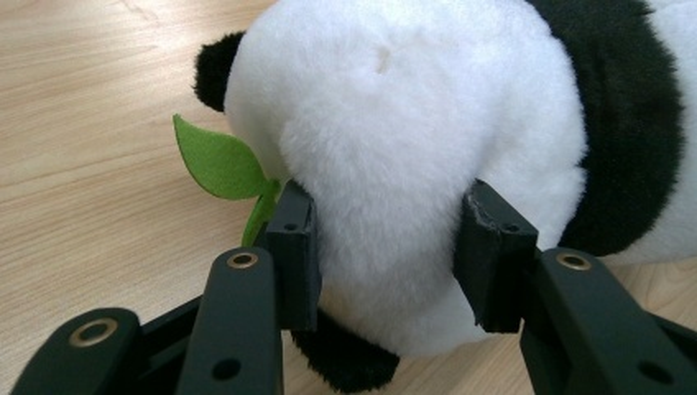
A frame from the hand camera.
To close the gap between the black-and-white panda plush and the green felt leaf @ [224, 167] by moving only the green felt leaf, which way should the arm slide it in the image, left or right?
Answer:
Right.
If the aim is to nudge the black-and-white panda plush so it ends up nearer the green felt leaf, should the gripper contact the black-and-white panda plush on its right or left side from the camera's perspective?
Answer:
Right.
